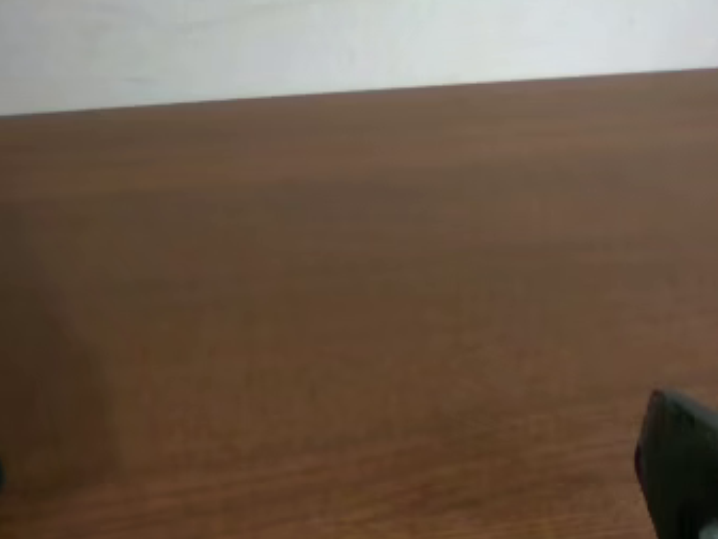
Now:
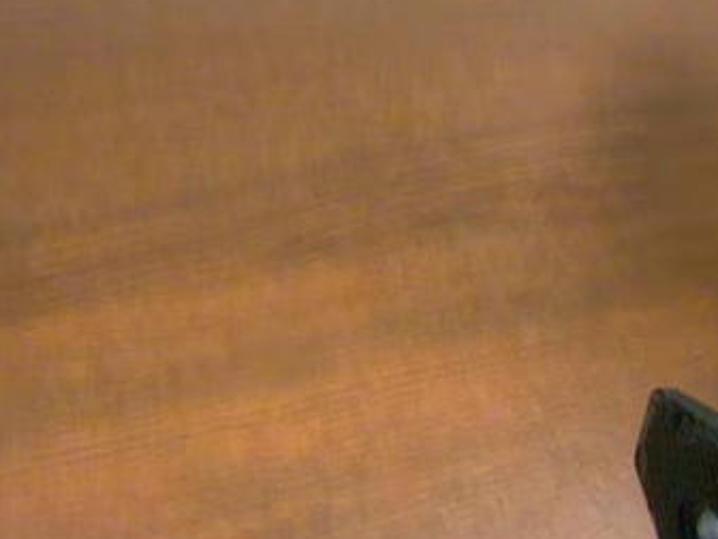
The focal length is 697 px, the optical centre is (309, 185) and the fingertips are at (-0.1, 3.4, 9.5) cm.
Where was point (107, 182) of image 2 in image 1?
[233, 426]
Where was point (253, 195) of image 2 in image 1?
[382, 445]
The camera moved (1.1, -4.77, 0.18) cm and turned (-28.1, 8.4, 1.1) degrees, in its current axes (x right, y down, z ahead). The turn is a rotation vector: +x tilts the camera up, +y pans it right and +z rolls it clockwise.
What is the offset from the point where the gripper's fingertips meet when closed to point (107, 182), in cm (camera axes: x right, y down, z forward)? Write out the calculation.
In image 1: (233, 426)
Lens distortion: small
Without the rotation = (233, 426) rotated by (28.1, -8.4, -1.1) degrees = (132, 78)
Disparity in y = 78 - 182 = -104 px
Pixels from centre = 78 - 185 = -107 px
Depth = (focal length * move down - pixels from centre * move ahead) / disparity = (697 * (-4.77) - (-107) * 0.18) / (-104) = (-3324.69 - (-19.26)) / (-104) = -3305.43 / (-104) = 31.8 cm
Right of the camera = (x - centre x) * depth / focal length = (107 - 309) * 31.8 / 697 = -9.2 cm
Down from the camera = (y - centre y) * depth / focal length = (182 - 185) * 31.8 / 697 = -0.1 cm
Offset = (right, down, depth) - fingertips = (-9.2, -0.1, 31.8) - (-0.1, 3.4, 9.5) = (-9.1, -3.5, 22.3) cm
Would closing now pinch that exact spot? no
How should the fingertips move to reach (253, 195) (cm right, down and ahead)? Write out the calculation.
In image 1: (382, 445)
Lens distortion: small
Without the rotation = (382, 445) rotated by (28.1, -8.4, -1.1) degrees = (278, 90)
Disparity in y = 90 - 195 = -105 px
Pixels from centre = 90 - 185 = -95 px
Depth = (focal length * move down - pixels from centre * move ahead) / disparity = (697 * (-4.77) - (-95) * 0.18) / (-105) = (-3324.69 - (-17.1)) / (-105) = -3307.59 / (-105) = 31.5 cm
Right of the camera = (x - centre x) * depth / focal length = (253 - 309) * 31.5 / 697 = -2.5 cm
Down from the camera = (y - centre y) * depth / focal length = (195 - 185) * 31.5 / 697 = 0.5 cm
Offset = (right, down, depth) - fingertips = (-2.5, 0.5, 31.5) - (-0.1, 3.4, 9.5) = (-2.4, -2.9, 22.0) cm
Would closing now pinch that exact spot? no
